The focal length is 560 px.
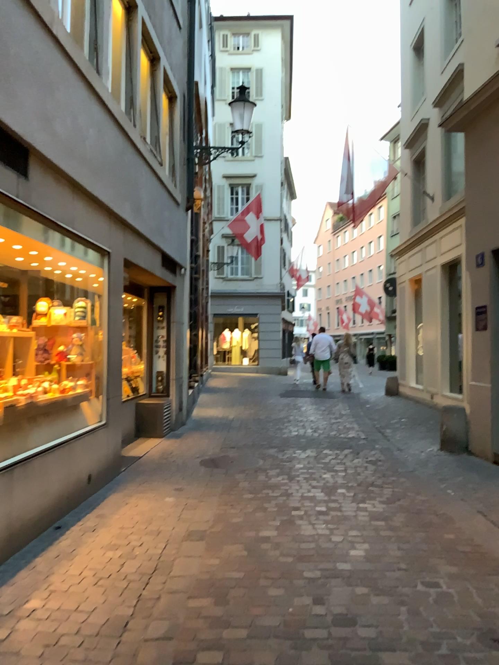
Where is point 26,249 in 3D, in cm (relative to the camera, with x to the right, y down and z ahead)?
(-174, -60, 437)

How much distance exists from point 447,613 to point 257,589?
0.97 meters

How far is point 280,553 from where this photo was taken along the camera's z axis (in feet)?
11.5

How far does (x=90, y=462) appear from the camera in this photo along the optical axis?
496 cm

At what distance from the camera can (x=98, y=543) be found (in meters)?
3.64

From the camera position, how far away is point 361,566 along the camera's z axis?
330 cm

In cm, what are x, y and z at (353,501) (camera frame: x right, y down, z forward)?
(87, 146, 461)

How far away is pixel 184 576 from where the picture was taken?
317 cm

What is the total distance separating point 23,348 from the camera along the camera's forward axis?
4430mm

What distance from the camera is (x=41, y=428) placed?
4035mm

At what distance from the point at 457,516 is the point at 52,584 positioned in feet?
9.71

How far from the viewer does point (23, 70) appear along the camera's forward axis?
342 cm

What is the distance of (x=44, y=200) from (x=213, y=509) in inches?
104

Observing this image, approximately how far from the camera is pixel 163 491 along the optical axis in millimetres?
4926

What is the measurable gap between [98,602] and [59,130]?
3.08 meters

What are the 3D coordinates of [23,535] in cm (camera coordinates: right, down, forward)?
(-145, 136, 360)
